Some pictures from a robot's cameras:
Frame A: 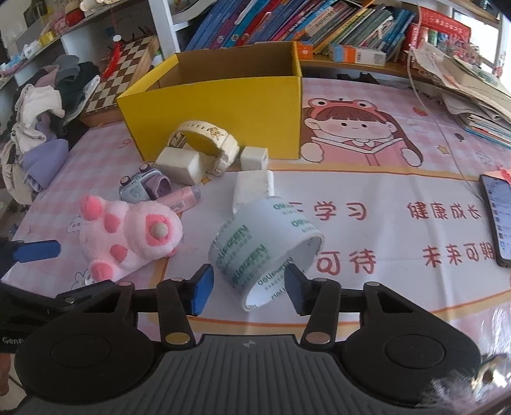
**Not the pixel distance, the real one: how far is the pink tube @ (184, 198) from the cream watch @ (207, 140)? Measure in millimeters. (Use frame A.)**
77 millimetres.

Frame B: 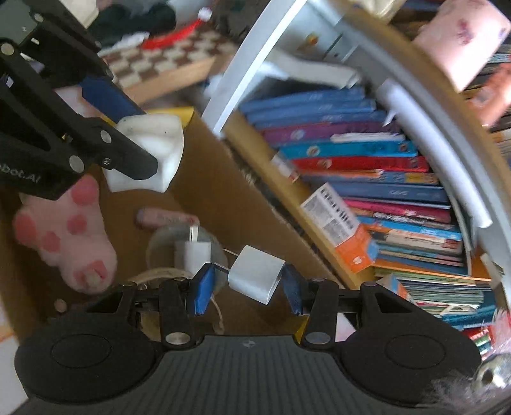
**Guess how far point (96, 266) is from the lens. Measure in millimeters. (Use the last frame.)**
159 millimetres.

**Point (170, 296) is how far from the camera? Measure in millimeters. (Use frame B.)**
81 millimetres.

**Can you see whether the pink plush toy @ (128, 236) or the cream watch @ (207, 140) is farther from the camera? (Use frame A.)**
The cream watch.

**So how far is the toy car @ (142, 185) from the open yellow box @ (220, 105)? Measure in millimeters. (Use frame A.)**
132 millimetres.

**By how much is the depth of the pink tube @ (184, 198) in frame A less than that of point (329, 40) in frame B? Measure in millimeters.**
150 millimetres.

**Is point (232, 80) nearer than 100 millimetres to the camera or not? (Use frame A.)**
No.

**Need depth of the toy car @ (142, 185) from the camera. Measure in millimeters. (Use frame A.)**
264 millimetres.

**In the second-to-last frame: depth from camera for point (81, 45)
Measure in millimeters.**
543 millimetres.

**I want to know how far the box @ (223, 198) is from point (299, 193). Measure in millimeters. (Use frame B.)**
178 millimetres.

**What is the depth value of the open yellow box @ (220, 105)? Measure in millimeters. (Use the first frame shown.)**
257 millimetres.

